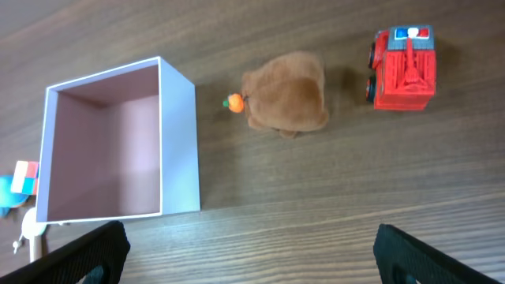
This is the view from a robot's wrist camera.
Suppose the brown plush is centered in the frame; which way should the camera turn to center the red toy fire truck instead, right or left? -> Right.
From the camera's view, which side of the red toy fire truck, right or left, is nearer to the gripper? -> Left.
